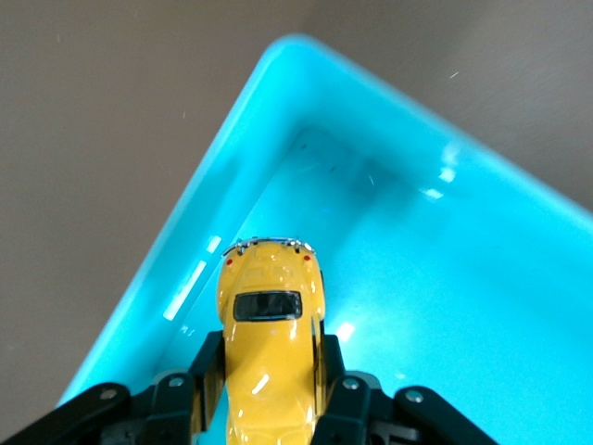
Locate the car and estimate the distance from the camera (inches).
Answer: (269,343), 5.3 inches
